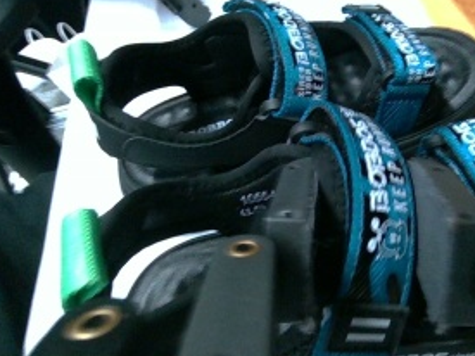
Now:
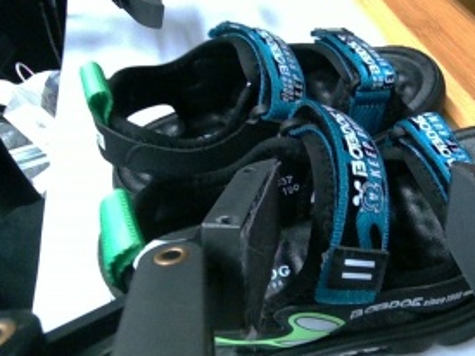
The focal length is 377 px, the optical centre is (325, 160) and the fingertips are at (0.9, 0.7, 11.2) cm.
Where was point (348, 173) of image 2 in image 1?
[364, 208]
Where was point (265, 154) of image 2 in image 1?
[271, 162]
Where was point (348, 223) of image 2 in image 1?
[358, 274]
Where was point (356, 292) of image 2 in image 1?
[364, 355]
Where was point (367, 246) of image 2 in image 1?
[381, 301]
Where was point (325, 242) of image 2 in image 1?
[332, 292]
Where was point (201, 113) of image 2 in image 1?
[214, 96]
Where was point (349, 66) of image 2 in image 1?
[382, 53]
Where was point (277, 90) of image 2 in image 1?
[291, 83]
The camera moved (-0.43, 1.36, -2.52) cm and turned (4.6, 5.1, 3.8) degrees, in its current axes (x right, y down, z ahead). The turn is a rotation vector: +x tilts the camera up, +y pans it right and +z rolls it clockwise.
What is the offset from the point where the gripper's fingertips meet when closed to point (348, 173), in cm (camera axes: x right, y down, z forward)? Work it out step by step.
Match in image 1: (364, 208)
Lens distortion: small
Without the rotation = (364, 208) rotated by (-4.6, -5.1, -3.8) degrees = (335, 237)
Shift in y = 237 − 173 = 64 px
Pixels from centre = 237 − 160 = 77 px
Depth = (focal length × move down − pixels from centre × move ahead) ÷ shift = (377 × 1.36 − 77 × (-2.52)) ÷ 64 = (512.72 − (-194.04)) ÷ 64 = 706.76 ÷ 64 = 11.0 cm
Right of the camera = (x − centre x) × depth ÷ focal length = (348 − 325) × 11.0 ÷ 377 = 0.7 cm
Down from the camera = (y − centre y) × depth ÷ focal length = (173 − 160) × 11.0 ÷ 377 = 0.4 cm
Offset = (right, down, depth) − fingertips = (0.7, 0.4, 11.0) − (0.9, 0.7, 11.2) = (-0.2, -0.3, -0.2) cm
Between the fingers? yes
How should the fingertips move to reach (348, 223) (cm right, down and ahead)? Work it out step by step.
Match in image 1: (358, 274)
Lens distortion: small
Without the rotation = (358, 274) rotated by (-4.6, -5.1, -3.8) degrees = (333, 306)
Shift in y = 306 − 223 = 83 px
Pixels from centre = 306 − 160 = 146 px
Depth = (focal length × move down − pixels from centre × move ahead) ÷ shift = (377 × 1.36 − 146 × (-2.52)) ÷ 83 = (512.72 − (-367.92)) ÷ 83 = 880.64 ÷ 83 = 10.6 cm
Right of the camera = (x − centre x) × depth ÷ focal length = (348 − 325) × 10.6 ÷ 377 = 0.6 cm
Down from the camera = (y − centre y) × depth ÷ focal length = (223 − 160) × 10.6 ÷ 377 = 1.8 cm
Offset = (right, down, depth) − fingertips = (0.6, 1.8, 10.6) − (0.9, 0.7, 11.2) = (-0.3, 1.1, -0.6) cm
Between the fingers? yes
